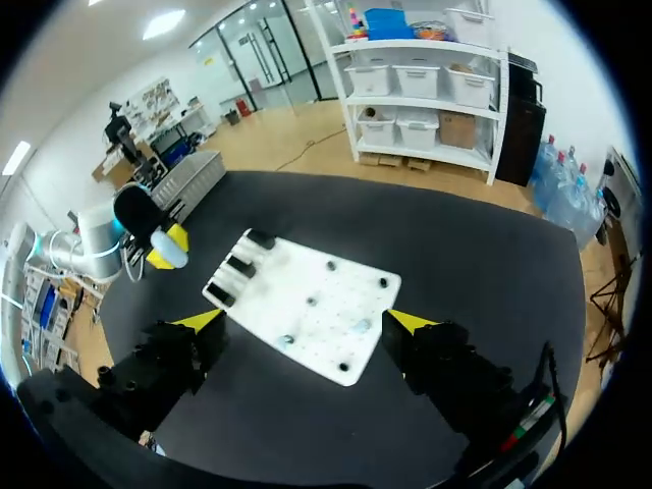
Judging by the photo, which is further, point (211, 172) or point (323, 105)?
point (323, 105)

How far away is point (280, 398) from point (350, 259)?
22.4 centimetres

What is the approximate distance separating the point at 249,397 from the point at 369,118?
1620mm

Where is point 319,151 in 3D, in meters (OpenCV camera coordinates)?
(0.061, -0.850, 2.000)

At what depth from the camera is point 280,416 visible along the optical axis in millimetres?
202

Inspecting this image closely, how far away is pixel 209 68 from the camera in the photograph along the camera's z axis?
9.750 ft

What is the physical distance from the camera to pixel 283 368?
245mm

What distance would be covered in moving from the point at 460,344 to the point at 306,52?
3.756m

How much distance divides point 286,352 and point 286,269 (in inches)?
5.13

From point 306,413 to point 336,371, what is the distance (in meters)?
0.070

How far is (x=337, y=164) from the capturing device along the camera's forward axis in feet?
5.852

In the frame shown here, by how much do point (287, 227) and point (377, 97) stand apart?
1285 mm

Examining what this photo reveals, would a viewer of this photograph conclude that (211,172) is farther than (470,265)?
Yes

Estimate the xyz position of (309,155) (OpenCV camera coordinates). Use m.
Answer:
(-0.038, -0.807, 2.006)

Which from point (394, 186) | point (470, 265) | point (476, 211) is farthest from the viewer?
point (394, 186)

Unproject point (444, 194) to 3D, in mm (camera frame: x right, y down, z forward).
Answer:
(243, -81, 340)

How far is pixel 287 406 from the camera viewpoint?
0.209 meters

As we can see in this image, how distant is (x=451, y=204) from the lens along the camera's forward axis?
12.61 inches

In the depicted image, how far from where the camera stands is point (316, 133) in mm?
2277

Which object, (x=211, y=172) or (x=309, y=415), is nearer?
(x=309, y=415)

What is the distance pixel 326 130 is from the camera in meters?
2.258

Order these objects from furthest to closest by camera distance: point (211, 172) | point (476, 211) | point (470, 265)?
1. point (211, 172)
2. point (476, 211)
3. point (470, 265)

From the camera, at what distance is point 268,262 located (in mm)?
353
